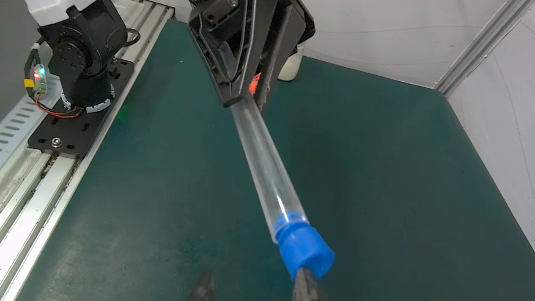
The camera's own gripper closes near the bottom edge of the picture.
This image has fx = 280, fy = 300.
With respect to the fingers, the blue stopper is located on the right.
In the wrist camera frame, the gripper points at the blue stopper by going up.
Along the gripper's pointing direction, the blue stopper lies ahead of the fingertips by 5 mm.
